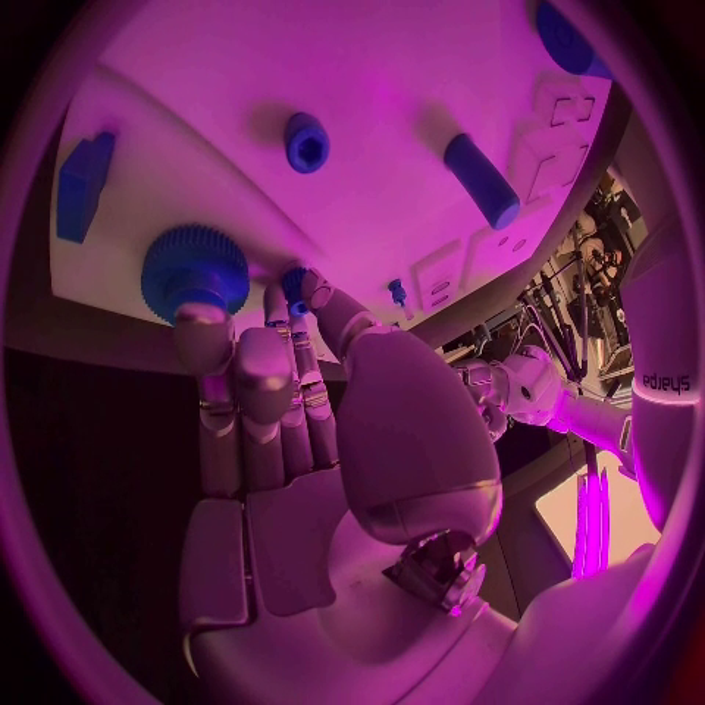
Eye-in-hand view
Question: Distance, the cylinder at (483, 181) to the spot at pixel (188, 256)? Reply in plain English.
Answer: About 5.2 inches.

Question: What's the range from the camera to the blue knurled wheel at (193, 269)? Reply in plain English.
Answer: About 2.9 inches from the camera.

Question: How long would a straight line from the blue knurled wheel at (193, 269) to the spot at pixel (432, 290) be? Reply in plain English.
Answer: approx 8.5 inches

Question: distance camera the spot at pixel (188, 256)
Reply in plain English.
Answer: Roughly 2.7 inches.

